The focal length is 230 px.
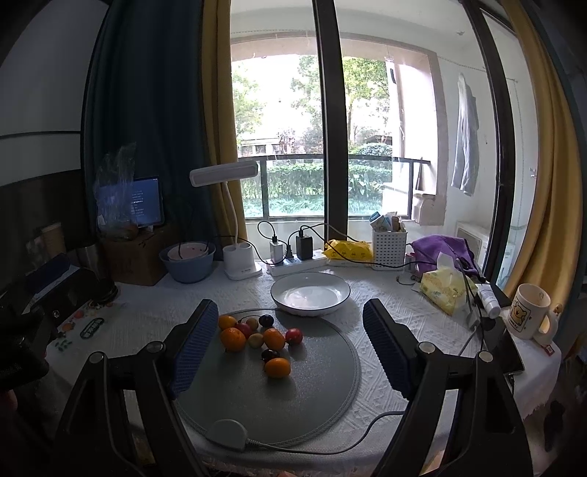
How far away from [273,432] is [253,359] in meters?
0.14

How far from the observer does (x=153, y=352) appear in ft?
0.22

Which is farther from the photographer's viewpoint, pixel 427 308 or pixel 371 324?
pixel 427 308

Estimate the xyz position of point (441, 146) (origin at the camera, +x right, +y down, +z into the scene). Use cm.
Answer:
(152.7, -93.6, 174.8)

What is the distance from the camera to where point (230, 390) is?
0.27m

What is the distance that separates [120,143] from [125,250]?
384mm

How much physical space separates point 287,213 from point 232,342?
1883mm

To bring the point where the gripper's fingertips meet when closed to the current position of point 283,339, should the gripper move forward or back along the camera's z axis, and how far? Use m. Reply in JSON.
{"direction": "forward", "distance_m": 0.213}

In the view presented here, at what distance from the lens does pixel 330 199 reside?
724 millimetres

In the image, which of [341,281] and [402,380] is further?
[341,281]

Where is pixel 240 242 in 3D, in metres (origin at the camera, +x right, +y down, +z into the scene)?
(-0.150, 0.008, 0.686)

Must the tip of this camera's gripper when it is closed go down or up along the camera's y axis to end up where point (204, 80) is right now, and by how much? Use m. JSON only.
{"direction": "up", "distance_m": 0.466}

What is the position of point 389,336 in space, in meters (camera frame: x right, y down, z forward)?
(0.042, 0.040, 0.082)

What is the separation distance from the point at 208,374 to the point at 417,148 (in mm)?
2509

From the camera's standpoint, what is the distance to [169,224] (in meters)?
0.67

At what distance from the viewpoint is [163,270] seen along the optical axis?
1.981 ft

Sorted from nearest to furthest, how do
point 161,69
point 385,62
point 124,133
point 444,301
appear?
point 444,301, point 161,69, point 124,133, point 385,62

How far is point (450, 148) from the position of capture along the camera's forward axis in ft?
5.69

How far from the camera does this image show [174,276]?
1.828ft

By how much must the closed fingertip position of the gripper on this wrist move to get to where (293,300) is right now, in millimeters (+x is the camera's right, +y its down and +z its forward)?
(7, 99, 362)

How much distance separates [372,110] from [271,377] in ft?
7.86

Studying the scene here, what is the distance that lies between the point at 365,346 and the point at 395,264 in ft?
1.05

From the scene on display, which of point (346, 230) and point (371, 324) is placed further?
point (346, 230)

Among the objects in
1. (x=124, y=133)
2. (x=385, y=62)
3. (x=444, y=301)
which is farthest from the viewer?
(x=385, y=62)

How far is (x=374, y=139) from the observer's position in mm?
2027

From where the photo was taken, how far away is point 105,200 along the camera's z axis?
529mm

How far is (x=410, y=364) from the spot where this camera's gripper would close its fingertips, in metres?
0.08
